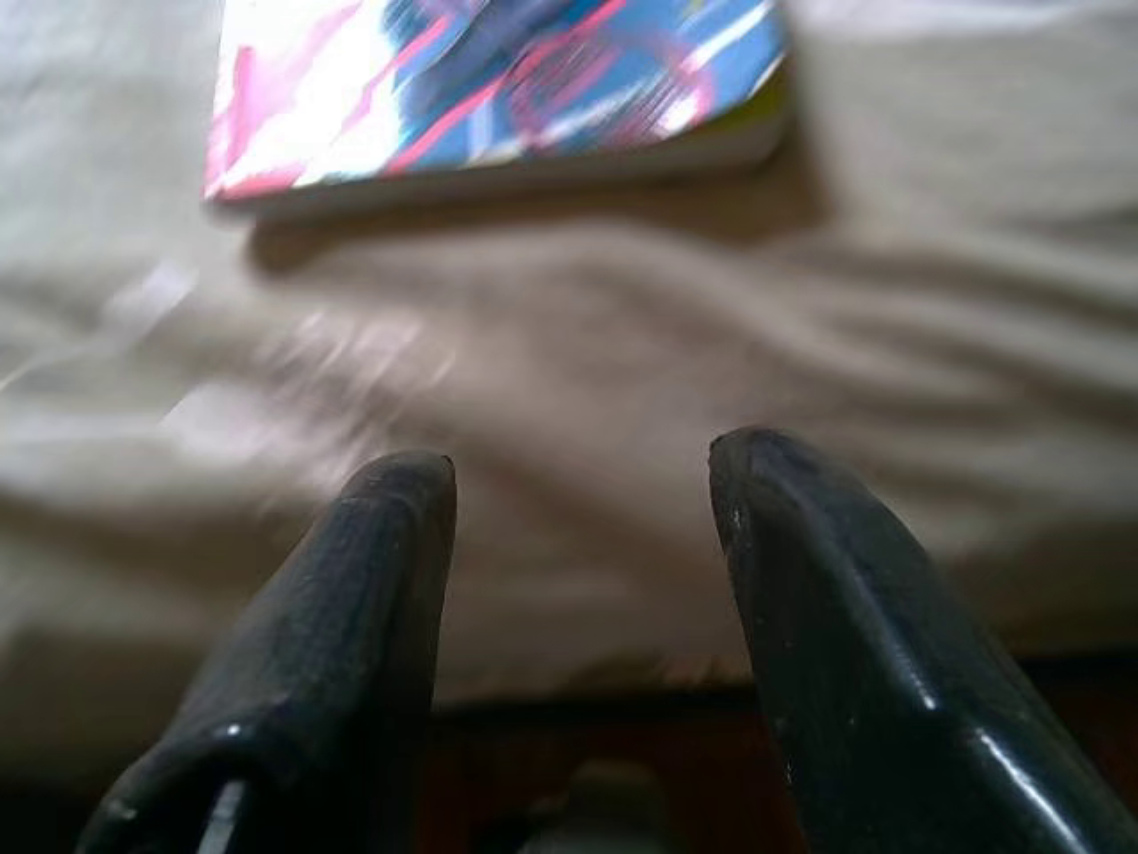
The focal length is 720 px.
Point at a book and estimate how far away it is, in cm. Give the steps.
Pixel: (352, 102)
Opposite edges: (216, 108), (781, 108)
Apparent size = 781 - 216 = 565 px
Actual size ~ 13.6 cm
Depth = focal length * actual size / apparent size = 720 * 13.6 / 565 = 17.3 cm
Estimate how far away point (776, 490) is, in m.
0.077
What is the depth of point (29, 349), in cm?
17.2
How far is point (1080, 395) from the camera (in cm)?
14.7
